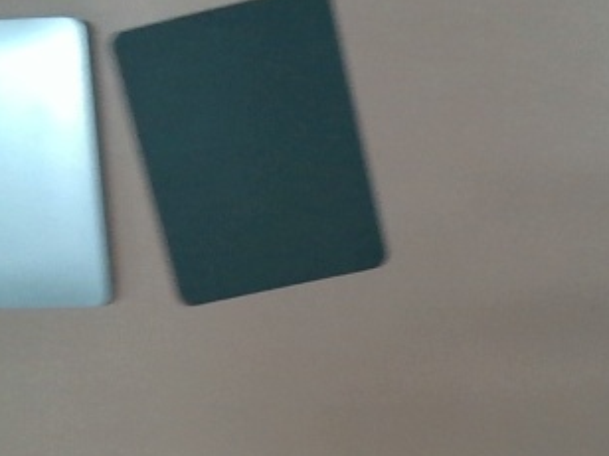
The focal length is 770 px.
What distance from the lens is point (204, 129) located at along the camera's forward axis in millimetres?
568

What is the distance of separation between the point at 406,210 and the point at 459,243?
0.047 m

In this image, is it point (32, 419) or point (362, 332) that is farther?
point (32, 419)

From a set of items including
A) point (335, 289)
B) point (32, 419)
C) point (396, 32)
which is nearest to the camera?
point (396, 32)

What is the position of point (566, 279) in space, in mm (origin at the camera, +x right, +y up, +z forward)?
(197, -39, 561)

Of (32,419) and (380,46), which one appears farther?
(32,419)

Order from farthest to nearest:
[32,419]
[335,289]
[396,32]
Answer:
[32,419] → [335,289] → [396,32]

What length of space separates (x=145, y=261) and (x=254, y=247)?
0.084 metres

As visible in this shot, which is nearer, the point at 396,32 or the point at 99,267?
the point at 396,32

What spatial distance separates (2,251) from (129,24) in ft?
0.638

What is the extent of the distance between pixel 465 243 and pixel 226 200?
18.0cm

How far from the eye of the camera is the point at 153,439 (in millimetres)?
615

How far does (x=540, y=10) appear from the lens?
1.746 feet

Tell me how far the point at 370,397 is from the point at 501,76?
26.2cm

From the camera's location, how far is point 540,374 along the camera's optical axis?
0.574 m

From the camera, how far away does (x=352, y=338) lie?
58.4cm

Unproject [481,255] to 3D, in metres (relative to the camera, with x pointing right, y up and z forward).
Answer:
(0.132, -0.021, 0.564)

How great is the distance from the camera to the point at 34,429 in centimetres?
62.4

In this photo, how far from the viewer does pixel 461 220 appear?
561 mm

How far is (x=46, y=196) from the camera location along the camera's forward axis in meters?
0.580

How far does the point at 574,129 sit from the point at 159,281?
0.328 meters

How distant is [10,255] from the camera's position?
0.592m

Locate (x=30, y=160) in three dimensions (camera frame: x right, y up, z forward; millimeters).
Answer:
(-199, 49, 577)
